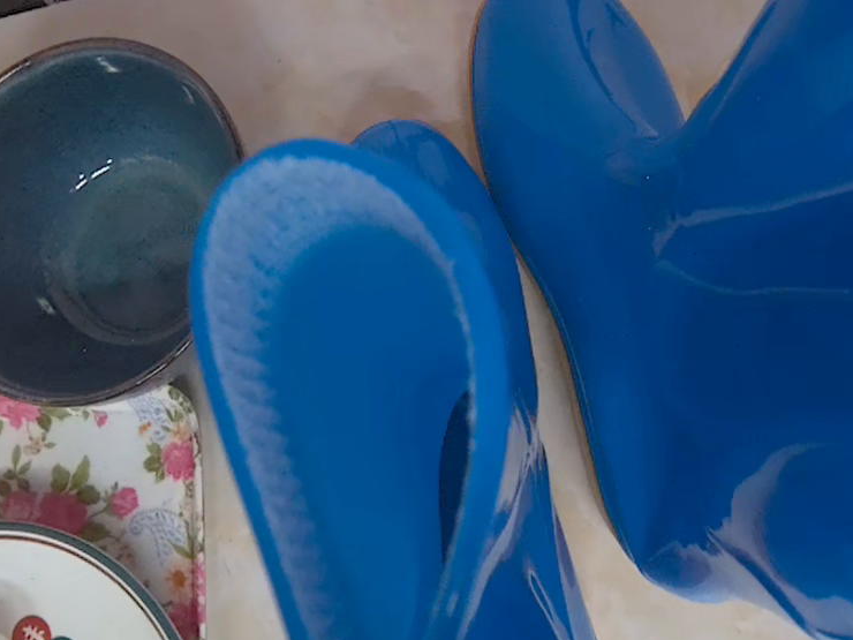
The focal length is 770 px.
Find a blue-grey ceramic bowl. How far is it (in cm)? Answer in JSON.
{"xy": [83, 160], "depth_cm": 34.3}
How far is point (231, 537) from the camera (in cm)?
33.9
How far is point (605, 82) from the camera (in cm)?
29.4
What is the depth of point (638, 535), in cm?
28.5
